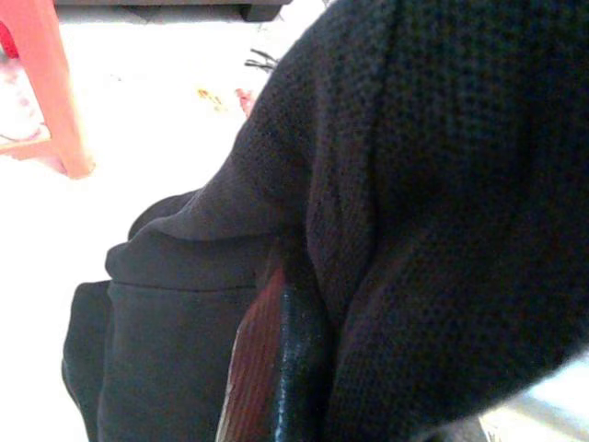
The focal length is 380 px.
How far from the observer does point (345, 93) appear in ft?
0.181

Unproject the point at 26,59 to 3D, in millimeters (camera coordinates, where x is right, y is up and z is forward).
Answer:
(-369, 220, 504)

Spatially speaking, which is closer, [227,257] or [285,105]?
[285,105]

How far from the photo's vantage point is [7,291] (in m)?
0.617

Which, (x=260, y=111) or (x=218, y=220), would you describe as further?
(x=218, y=220)

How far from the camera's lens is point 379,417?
5.2 cm

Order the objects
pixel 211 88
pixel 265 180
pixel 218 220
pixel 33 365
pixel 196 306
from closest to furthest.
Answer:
1. pixel 265 180
2. pixel 218 220
3. pixel 196 306
4. pixel 33 365
5. pixel 211 88

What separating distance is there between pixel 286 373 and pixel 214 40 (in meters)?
1.160

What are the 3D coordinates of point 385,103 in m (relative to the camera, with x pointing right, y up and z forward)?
(0.012, 0.017, 0.053)

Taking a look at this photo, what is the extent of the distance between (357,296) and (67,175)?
818mm

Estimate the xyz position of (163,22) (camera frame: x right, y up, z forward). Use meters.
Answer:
(-0.362, 0.531, 0.993)

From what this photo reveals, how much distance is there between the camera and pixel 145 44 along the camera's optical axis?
93.6 centimetres

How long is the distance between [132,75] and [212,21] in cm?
34.3

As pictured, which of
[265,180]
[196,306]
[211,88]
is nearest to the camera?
[265,180]

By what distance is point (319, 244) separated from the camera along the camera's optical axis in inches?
2.54

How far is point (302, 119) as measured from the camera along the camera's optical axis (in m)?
0.062

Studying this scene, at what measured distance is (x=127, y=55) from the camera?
35.25 inches

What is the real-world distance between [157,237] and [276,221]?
0.067 meters

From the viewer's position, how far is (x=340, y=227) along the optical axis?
0.198ft

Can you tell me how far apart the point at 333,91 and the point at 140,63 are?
3.280 feet

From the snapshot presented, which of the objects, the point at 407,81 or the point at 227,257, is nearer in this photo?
the point at 407,81

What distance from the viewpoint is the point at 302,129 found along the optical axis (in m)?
0.063

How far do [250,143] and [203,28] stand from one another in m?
1.150
